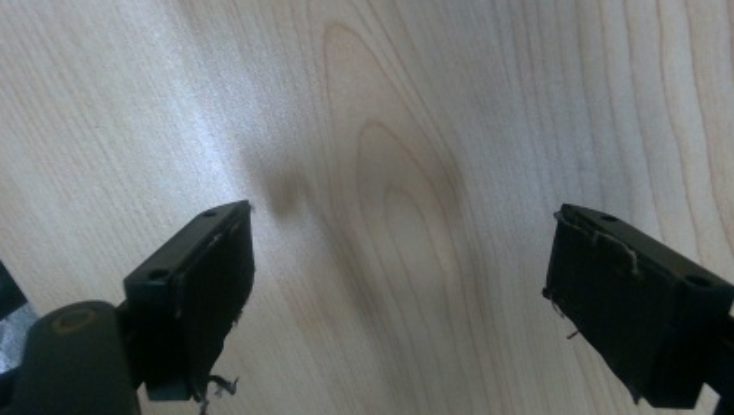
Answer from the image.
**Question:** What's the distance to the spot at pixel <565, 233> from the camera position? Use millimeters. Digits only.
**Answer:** 92

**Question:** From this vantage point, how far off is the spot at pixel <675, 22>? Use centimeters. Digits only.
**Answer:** 11.8

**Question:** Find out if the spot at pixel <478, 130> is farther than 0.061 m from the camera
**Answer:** yes

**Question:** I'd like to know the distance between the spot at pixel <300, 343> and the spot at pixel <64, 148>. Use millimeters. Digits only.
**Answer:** 98

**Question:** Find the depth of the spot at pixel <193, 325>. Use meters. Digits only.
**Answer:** 0.068

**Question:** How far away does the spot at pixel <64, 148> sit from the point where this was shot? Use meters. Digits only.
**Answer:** 0.117

